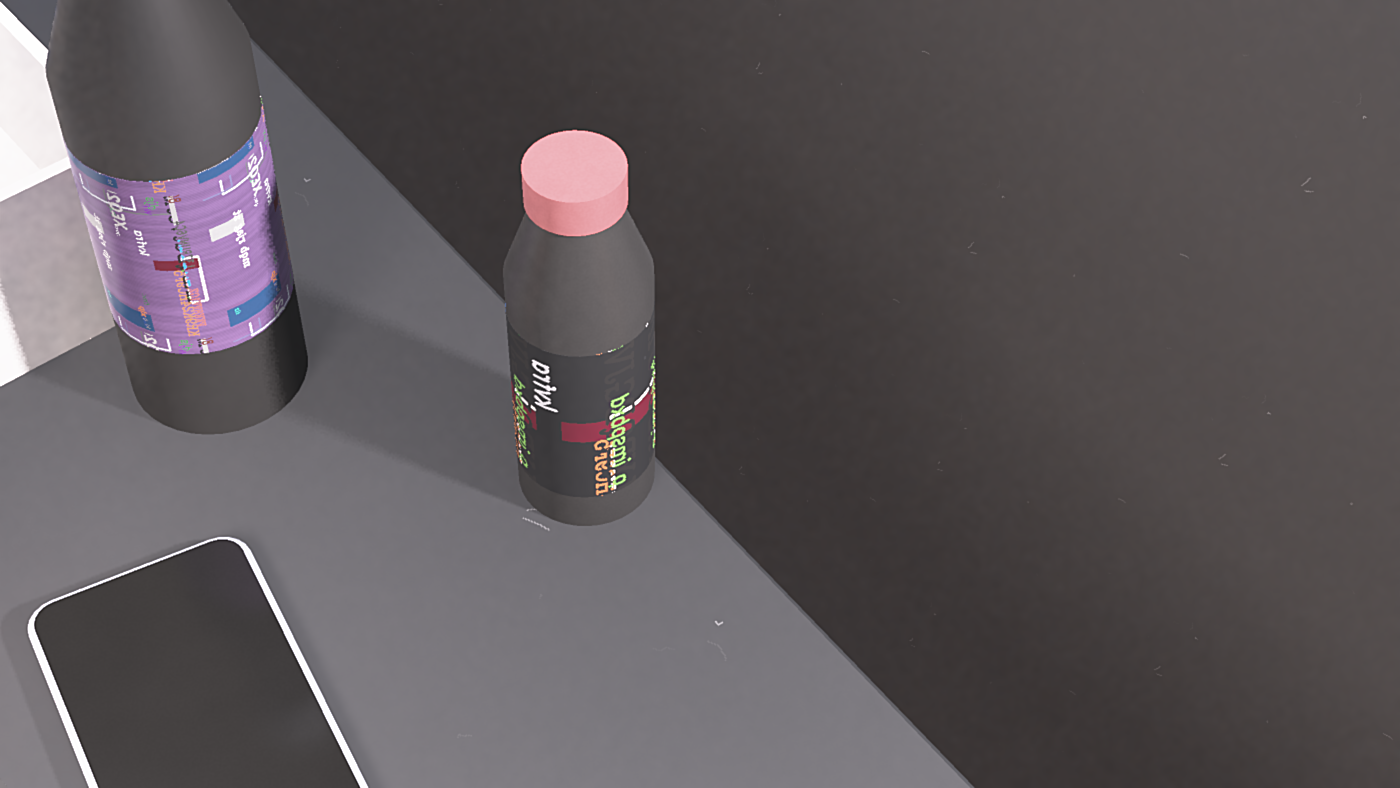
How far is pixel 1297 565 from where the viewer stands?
3.023 feet

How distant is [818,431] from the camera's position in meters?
1.230

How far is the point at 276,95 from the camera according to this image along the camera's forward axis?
83.4cm

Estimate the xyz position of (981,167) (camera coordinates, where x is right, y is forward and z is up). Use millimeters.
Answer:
(128, 977, 103)

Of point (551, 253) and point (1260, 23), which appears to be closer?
point (551, 253)

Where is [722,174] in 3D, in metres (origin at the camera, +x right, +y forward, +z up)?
(0.012, 1.182, 0.121)

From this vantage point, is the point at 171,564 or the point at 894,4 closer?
the point at 171,564

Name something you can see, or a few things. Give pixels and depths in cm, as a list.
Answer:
- bottle [581, 334]: 62.9 cm

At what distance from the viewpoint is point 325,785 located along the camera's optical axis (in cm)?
62.2

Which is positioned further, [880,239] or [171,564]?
[880,239]

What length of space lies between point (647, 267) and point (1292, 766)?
1.662 feet

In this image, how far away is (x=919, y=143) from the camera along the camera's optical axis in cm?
101.0

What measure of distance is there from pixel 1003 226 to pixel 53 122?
1.418 ft

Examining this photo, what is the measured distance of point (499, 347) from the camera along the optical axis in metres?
0.748

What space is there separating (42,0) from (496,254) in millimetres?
652

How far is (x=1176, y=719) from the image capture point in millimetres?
1058

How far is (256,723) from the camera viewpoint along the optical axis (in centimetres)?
63.6

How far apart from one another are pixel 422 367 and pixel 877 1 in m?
0.345
